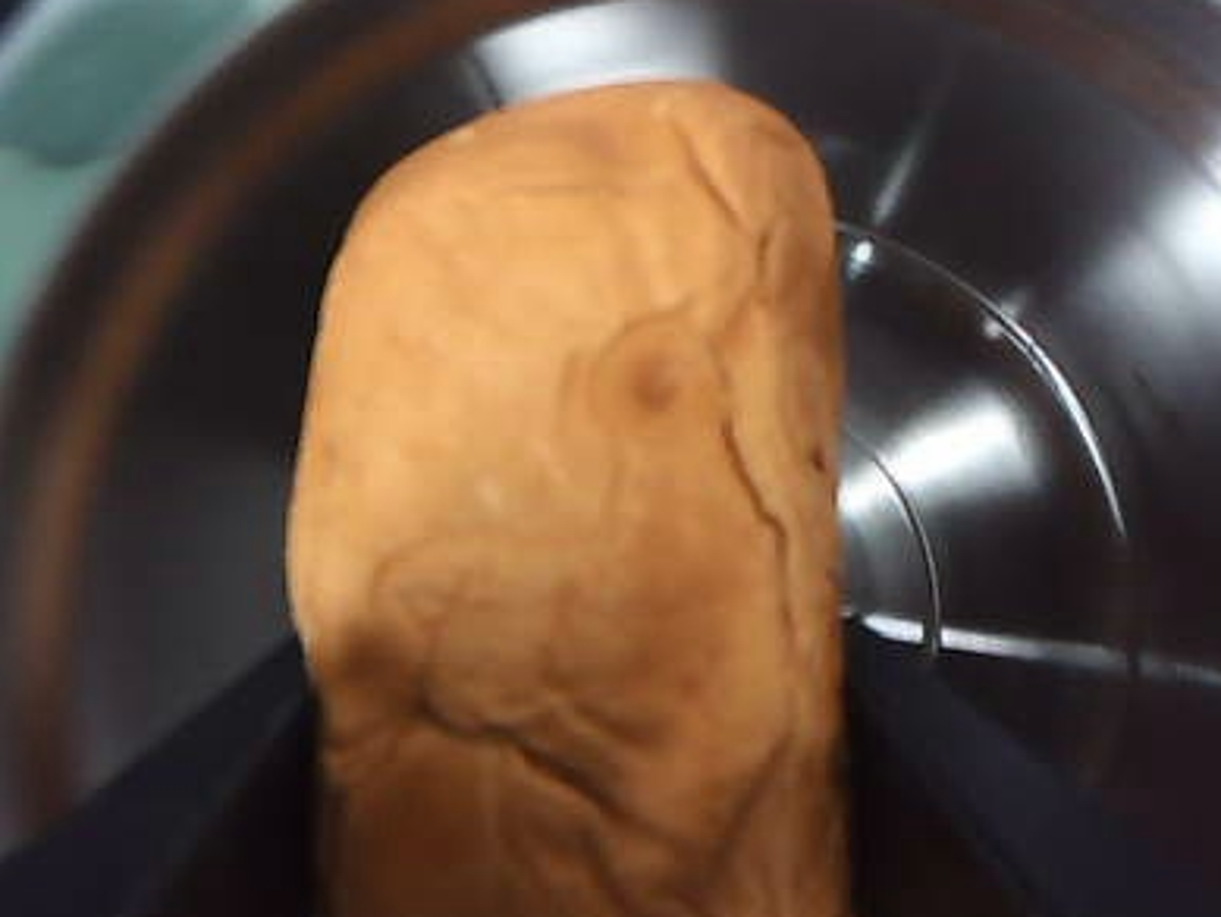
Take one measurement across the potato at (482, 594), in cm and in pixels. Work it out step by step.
True size ≈ 4.1 cm
Opposite edges: (290, 601), (836, 582)
Size in pixels = sqrt((836 - 290)^2 + (601 - 582)^2) = 546 px
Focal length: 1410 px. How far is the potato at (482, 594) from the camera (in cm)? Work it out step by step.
Distance = focal length * true size / size in pixels = 1410 * 4.1 / 546 = 10.6 cm
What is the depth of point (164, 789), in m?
0.092
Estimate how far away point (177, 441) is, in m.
0.159
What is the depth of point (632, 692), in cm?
9.5
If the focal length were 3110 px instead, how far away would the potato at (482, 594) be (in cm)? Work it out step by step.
Distance = focal length * true size / size in pixels = 3110 * 4.1 / 546 = 23.4 cm
